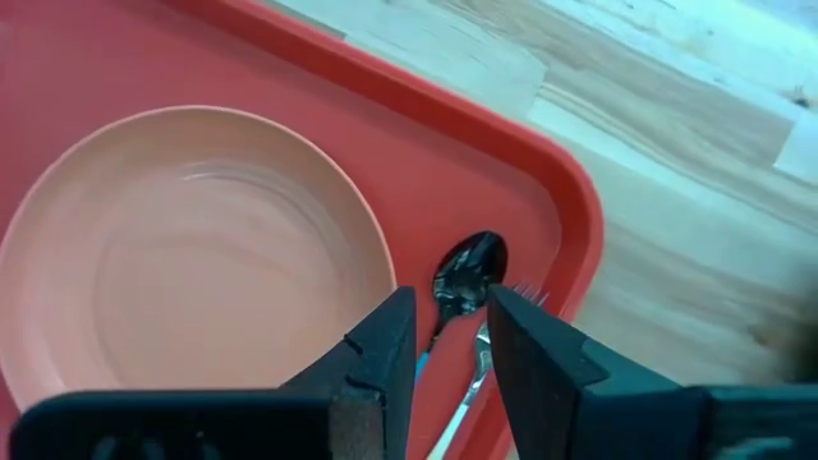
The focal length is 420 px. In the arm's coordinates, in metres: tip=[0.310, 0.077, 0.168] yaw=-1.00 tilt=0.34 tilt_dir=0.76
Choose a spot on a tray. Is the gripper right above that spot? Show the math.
Tray: pixel (458, 174)
Where the gripper would land: (448, 254)
Error right in the picture: about 0.006 m
Error up in the picture: about 0.054 m
Picture right, in the arm's axes = (cos(yaw), sin(yaw)) = (cos(-1.00), sin(-1.00)) = (0.540, -0.841)
Picture up, in the arm's axes = (-sin(yaw), cos(yaw)) = (0.841, 0.540)
Move = error right * picture right + error up * picture up = 0.006 * (0.540, -0.841) + 0.054 * (0.841, 0.540) = (0.049, 0.024) m
Target = tip + move = (0.310, 0.077) + (0.049, 0.024) = (0.359, 0.101) m
Distance to move = sqrt(0.049^2 + 0.024^2) = 0.055 m
Lined up (within 0.02 m)? 0.055 >= 0.02, so no
